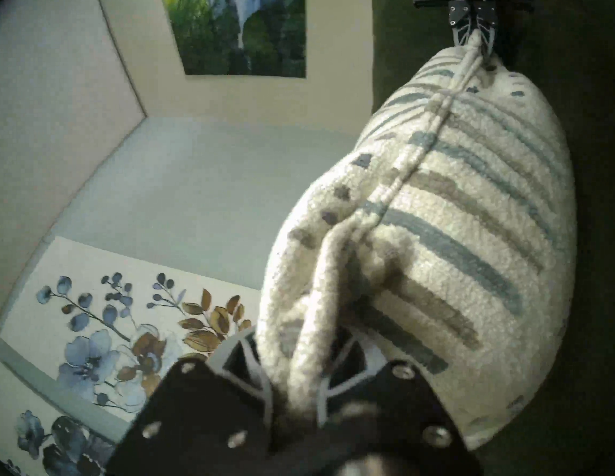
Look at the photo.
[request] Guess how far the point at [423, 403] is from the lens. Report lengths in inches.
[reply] 2.6 in.
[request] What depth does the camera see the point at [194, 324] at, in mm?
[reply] 952 mm.
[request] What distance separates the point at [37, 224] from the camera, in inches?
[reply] 45.5 in.
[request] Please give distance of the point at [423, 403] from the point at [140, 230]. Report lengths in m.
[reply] 1.439 m.
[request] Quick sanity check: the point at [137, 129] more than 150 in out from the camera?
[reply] No.
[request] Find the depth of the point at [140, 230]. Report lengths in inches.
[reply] 47.7 in.
